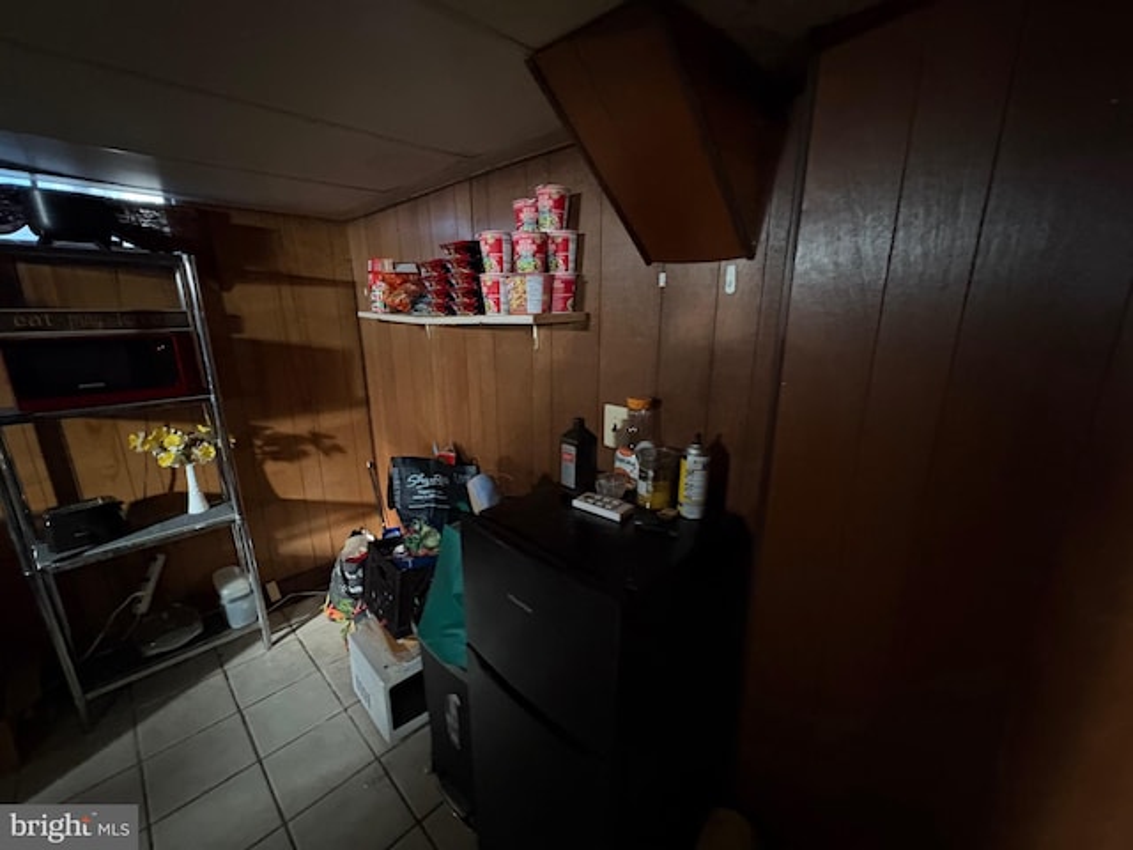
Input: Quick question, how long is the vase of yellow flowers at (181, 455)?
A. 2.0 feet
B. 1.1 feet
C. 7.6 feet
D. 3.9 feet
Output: B.
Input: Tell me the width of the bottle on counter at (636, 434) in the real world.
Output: 0.3 feet
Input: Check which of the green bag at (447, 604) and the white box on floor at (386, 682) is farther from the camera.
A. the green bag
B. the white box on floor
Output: B.
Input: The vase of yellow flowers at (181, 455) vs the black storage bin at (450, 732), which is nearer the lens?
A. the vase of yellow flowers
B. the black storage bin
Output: B.
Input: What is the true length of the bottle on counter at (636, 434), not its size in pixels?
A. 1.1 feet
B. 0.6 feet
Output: B.
